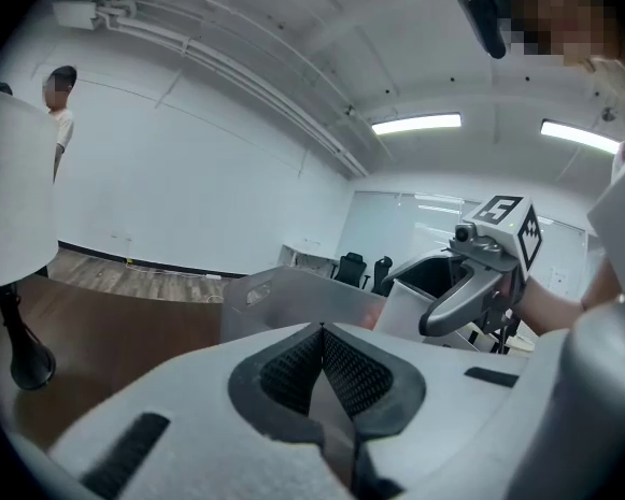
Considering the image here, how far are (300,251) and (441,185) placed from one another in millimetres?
2647

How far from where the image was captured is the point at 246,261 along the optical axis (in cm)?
258.3

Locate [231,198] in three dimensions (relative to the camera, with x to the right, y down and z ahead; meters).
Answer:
(-1.183, -0.748, 2.172)

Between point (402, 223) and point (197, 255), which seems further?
point (402, 223)

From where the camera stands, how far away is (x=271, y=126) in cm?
218.9

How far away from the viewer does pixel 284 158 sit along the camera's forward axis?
2492 mm

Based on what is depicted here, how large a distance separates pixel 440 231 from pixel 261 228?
2879 mm

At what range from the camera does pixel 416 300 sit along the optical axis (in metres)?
0.128

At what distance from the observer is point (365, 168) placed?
3273 millimetres

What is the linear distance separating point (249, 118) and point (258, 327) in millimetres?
2879

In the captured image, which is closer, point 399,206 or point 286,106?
point 286,106

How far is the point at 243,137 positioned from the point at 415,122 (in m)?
2.365

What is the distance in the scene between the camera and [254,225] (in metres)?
2.499

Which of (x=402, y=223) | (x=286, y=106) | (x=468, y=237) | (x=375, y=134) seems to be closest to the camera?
(x=468, y=237)

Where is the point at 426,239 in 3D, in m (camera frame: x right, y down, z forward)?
(1.829, -0.163, 2.265)

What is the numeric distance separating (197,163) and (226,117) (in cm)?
79.4

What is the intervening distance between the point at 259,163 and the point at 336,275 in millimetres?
2264

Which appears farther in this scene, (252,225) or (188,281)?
(252,225)

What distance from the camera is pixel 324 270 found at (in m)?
3.463

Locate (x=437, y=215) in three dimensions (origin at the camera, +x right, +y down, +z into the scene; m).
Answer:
(2.011, -0.546, 2.180)

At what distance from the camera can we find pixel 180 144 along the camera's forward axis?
4.968 feet

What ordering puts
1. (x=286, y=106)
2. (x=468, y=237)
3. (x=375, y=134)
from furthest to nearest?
(x=375, y=134) > (x=286, y=106) > (x=468, y=237)

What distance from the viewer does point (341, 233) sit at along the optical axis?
11.518 ft
